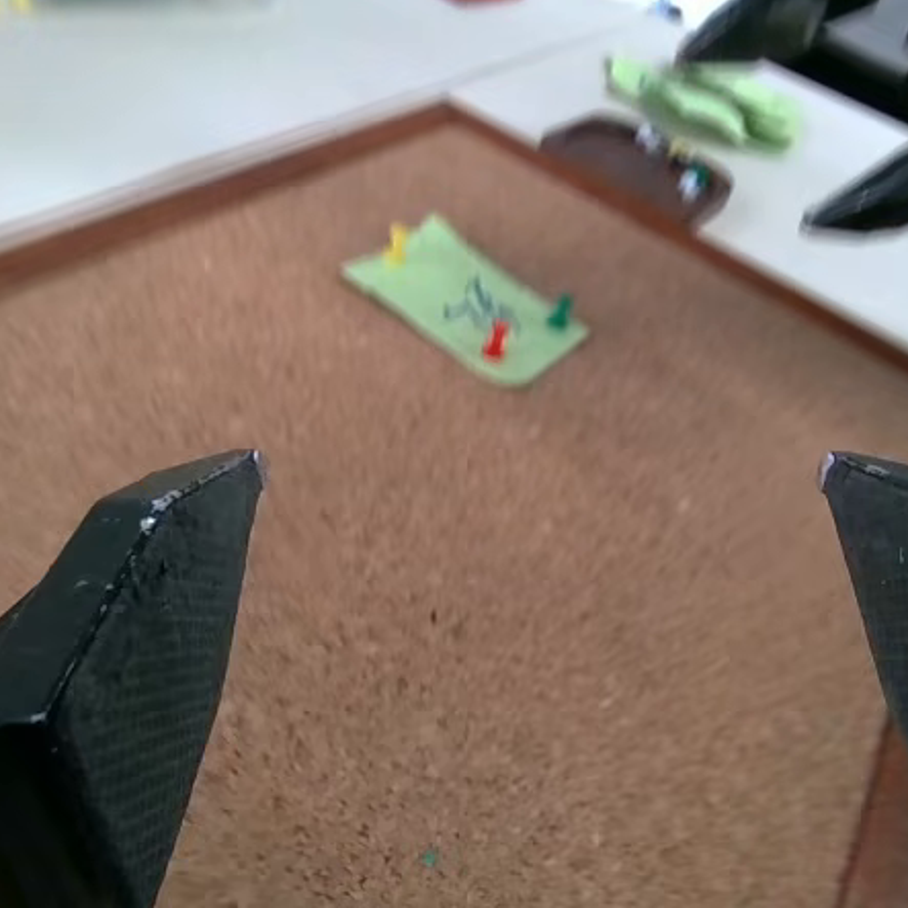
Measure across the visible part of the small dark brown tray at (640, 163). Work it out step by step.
Physical size ≈ 9.2 cm
Edges: (568, 125), (720, 206)
Size in pixels = √((720 − 568)² + (206 − 125)²) = 172 px
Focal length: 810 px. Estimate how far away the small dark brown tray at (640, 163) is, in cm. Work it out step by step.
Distance = focal length × physical size ÷ size in pixels = 810 × 9.2 ÷ 172 = 43.3 cm
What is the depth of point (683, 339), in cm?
30.1
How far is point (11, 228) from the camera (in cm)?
27.6
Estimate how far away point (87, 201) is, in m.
0.296
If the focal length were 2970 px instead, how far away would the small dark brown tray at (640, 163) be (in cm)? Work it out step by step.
Distance = focal length × physical size ÷ size in pixels = 2970 × 9.2 ÷ 172 = 158.9 cm
